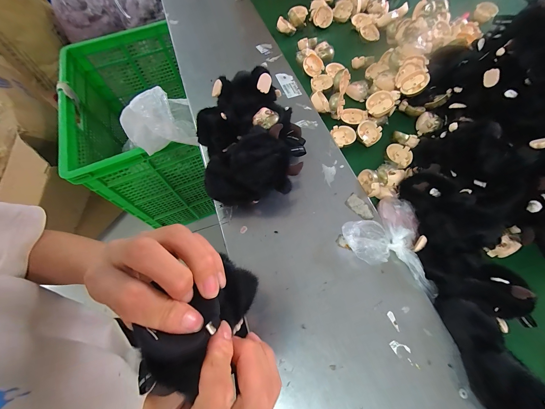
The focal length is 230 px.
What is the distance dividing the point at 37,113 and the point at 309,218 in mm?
993

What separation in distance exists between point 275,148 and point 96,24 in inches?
55.20

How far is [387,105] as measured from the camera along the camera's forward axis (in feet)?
1.450

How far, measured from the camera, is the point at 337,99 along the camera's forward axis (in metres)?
0.458

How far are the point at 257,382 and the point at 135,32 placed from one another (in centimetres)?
122.9

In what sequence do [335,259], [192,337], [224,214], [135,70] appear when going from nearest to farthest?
[192,337]
[335,259]
[224,214]
[135,70]

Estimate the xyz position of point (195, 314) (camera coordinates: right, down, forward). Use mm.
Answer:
(-51, 72, 151)

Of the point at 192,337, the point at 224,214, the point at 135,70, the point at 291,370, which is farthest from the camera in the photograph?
the point at 135,70

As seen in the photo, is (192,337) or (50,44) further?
(50,44)

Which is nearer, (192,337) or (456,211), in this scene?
(192,337)

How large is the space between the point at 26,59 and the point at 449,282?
5.895 feet

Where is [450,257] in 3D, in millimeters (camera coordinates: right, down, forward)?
(237, 70, 307)

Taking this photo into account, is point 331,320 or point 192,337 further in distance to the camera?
point 331,320

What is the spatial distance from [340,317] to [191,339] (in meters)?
0.219

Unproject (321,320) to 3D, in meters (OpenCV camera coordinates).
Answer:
(0.065, 0.151, 0.301)

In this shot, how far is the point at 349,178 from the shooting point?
38.8cm

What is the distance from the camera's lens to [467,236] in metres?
0.283

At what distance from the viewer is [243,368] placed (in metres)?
0.150

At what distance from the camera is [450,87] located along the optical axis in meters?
0.430

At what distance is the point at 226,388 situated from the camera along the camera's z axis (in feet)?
0.444

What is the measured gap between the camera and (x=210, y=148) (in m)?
0.397

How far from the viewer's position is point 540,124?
1.030ft

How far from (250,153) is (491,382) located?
380mm
